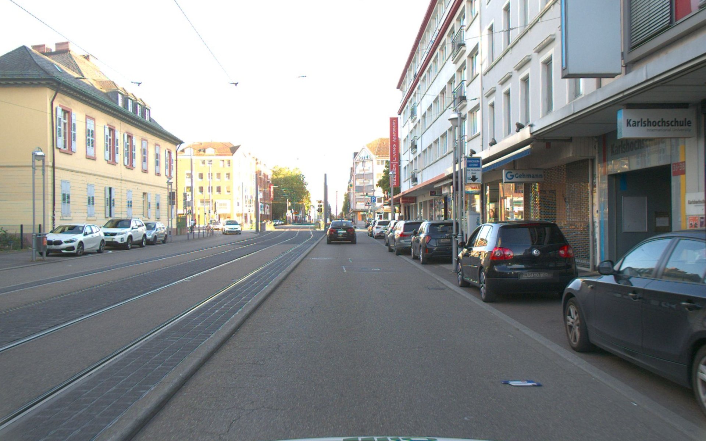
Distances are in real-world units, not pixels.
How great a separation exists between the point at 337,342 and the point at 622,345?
3.31m

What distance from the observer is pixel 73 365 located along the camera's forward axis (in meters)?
6.03

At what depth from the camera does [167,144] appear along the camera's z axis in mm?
55557

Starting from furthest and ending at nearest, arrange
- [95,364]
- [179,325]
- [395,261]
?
[395,261], [179,325], [95,364]

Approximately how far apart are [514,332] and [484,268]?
3.27 meters

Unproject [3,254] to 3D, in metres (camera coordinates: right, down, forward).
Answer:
(-17.05, 1.73, 28.52)

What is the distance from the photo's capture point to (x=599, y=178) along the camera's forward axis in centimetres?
1538

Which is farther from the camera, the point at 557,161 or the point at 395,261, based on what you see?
the point at 395,261

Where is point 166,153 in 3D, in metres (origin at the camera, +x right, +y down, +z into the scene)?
(-17.84, -5.63, 55.10)

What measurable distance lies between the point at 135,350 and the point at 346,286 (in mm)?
7574

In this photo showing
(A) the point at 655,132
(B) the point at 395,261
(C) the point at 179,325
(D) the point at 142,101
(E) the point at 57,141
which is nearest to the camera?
(C) the point at 179,325

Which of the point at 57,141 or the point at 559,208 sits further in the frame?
the point at 57,141

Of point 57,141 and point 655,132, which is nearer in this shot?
point 655,132

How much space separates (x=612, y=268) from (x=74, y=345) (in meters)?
6.15

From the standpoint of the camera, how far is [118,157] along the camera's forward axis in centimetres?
4327

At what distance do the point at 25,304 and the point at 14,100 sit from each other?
27.1 meters

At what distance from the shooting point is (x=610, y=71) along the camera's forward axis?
45.0ft

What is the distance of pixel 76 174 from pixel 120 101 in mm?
12245

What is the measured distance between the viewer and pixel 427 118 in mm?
46651

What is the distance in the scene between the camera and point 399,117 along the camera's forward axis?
67025 mm

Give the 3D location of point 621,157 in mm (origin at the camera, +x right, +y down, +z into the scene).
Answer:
(6264, -1345, 14147)

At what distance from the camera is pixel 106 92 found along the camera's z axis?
151 feet

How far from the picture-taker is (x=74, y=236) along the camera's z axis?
27.8 metres
